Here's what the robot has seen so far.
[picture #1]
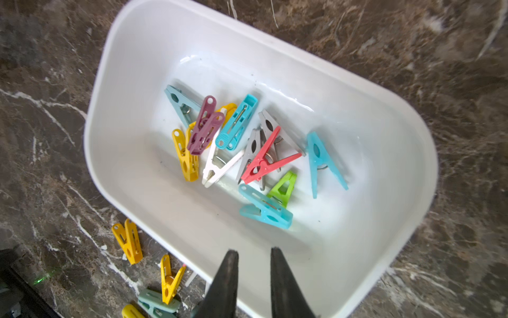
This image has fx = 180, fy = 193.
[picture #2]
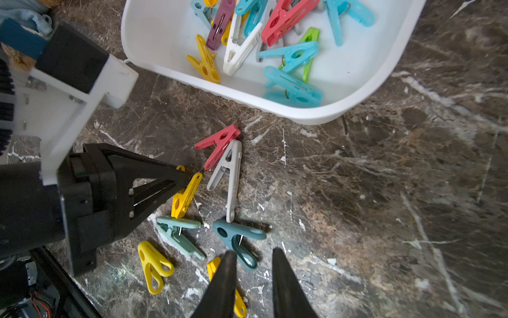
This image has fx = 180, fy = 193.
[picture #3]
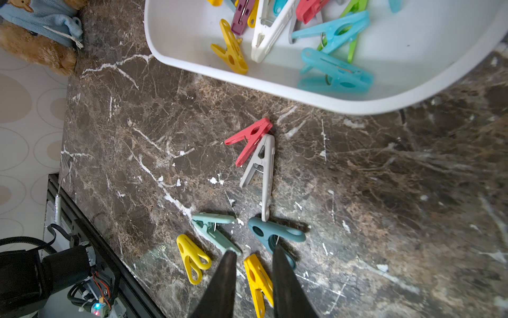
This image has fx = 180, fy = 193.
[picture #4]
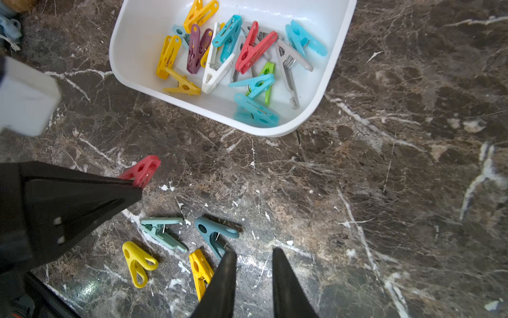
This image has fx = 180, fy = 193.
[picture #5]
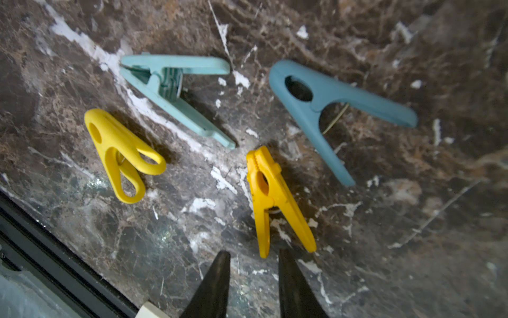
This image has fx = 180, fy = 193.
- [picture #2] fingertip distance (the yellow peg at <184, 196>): 13.2 cm
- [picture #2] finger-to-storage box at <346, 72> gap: 16.1 cm
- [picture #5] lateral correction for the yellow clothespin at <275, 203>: right
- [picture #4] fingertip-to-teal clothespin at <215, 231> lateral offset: left by 4.5 cm
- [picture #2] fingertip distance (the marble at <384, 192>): 12.0 cm
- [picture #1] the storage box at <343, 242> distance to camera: 14.8 cm
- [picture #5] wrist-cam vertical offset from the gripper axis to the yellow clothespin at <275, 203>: up by 3.0 cm
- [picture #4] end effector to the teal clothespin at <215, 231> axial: 8.6 cm
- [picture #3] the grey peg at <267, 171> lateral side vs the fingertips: right
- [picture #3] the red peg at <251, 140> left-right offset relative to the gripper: left by 0.3 cm
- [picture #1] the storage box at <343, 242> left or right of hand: right
